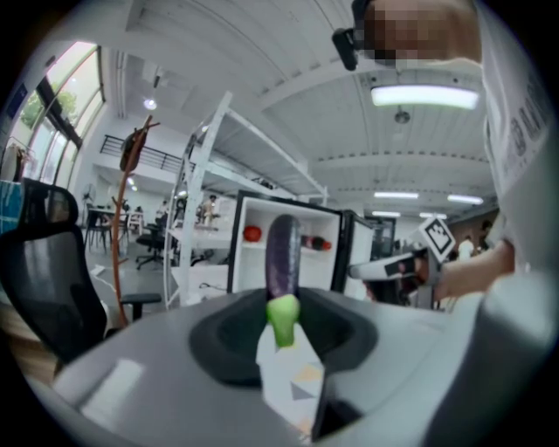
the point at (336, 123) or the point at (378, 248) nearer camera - the point at (336, 123)
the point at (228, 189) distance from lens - 1.08 m
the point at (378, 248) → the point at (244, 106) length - 6.64 m
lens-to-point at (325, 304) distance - 0.07 m
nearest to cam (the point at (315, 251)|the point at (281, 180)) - the point at (315, 251)
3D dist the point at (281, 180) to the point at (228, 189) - 0.96 m
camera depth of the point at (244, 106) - 1.34 m
